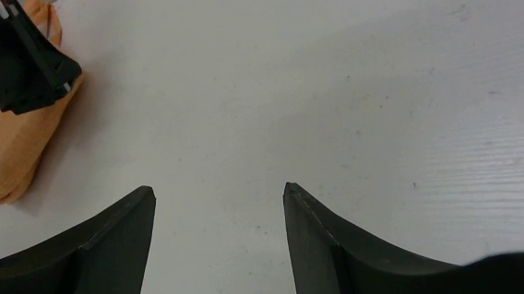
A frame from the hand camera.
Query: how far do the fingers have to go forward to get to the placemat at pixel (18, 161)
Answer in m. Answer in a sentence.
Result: The fingertips would come level with the placemat at pixel (18, 161) after a forward move of 0.194 m.
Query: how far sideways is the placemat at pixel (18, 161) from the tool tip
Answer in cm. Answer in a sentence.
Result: Taken left-right from the claw, the placemat at pixel (18, 161) is located 25.9 cm to the left.
